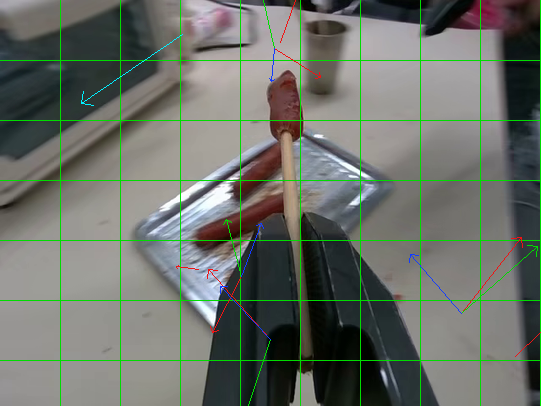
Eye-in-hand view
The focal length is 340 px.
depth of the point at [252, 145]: 39.3 centimetres
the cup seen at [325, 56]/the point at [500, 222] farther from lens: The cup seen at [325, 56]
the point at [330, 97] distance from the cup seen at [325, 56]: 5.6 centimetres
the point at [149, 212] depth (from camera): 32.3 centimetres
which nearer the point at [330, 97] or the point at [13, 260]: The point at [13, 260]
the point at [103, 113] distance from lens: 36.5 centimetres
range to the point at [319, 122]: 42.5 centimetres
